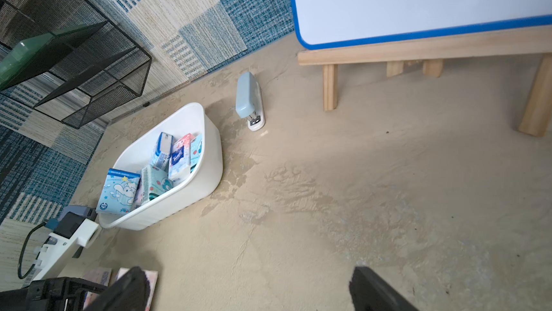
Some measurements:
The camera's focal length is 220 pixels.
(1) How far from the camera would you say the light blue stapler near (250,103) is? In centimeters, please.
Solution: about 33.2 centimeters
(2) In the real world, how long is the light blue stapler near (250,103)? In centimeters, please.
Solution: about 10.0 centimeters
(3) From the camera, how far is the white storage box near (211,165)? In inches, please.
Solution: about 13.1 inches
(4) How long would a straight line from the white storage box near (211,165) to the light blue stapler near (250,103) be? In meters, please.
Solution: about 0.107 meters
